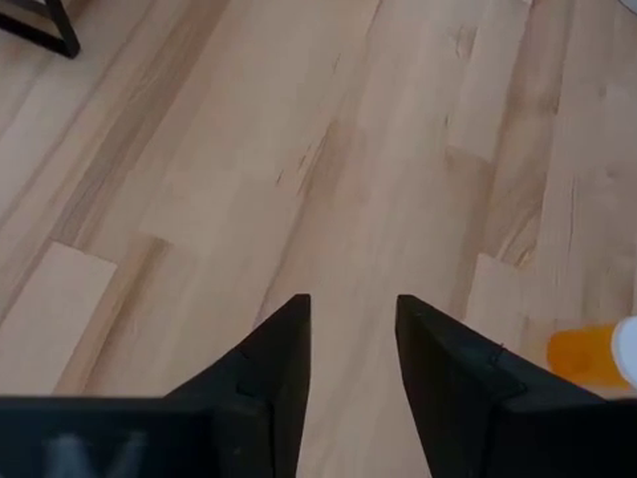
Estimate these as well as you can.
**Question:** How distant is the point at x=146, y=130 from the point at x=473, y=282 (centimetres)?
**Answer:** 25.8 cm

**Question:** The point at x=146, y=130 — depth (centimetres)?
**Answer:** 29.7 cm

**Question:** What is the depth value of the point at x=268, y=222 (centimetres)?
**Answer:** 29.7 cm

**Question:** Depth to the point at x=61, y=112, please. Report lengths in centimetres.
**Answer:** 28.8 cm

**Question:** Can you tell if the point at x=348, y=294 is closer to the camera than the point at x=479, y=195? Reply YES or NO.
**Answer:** YES

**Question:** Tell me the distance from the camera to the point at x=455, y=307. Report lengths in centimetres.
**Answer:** 31.0 cm

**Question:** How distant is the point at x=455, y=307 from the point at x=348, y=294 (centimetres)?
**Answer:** 8.1 cm

